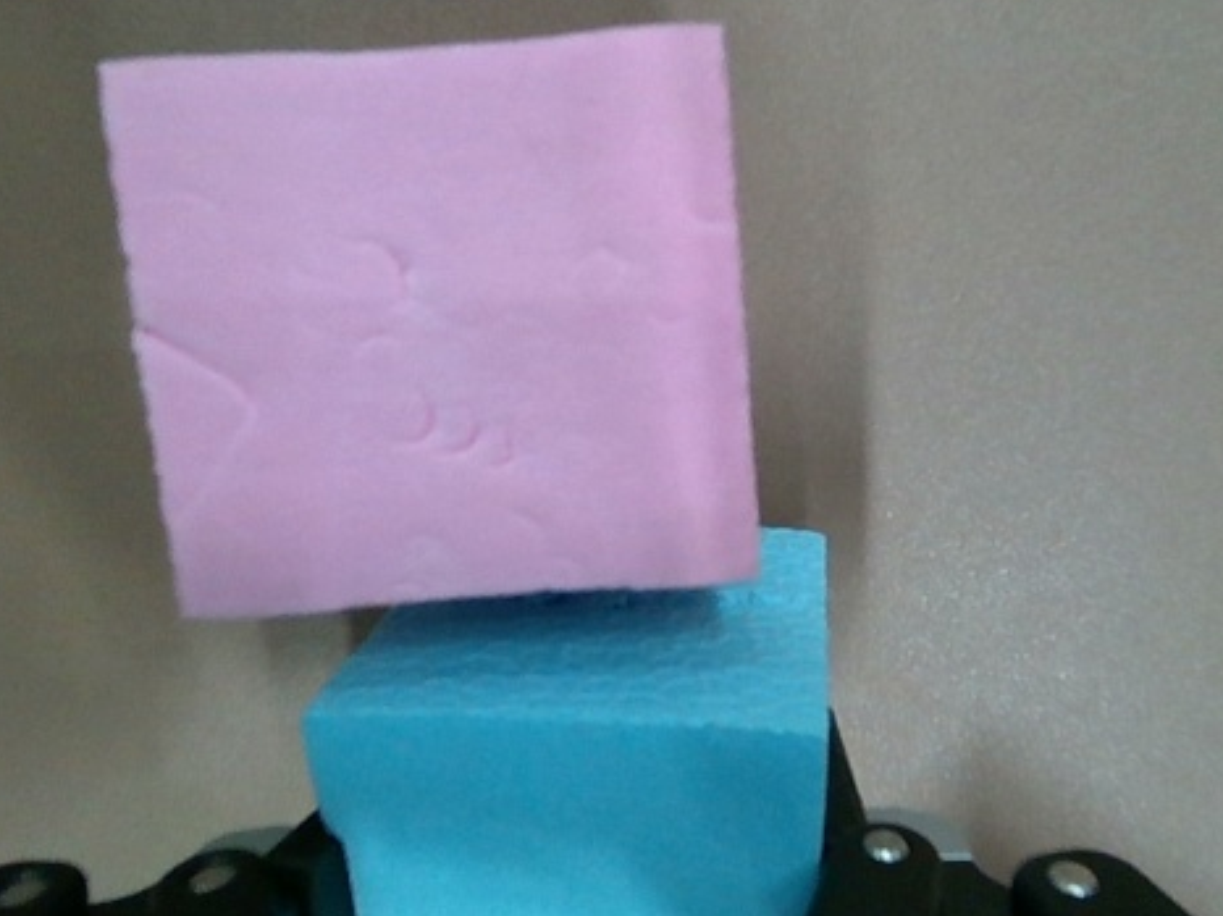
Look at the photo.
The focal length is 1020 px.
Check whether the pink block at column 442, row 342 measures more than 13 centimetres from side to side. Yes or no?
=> no
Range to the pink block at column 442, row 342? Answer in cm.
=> around 10.5 centimetres
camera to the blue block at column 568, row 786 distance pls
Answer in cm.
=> around 10.9 centimetres
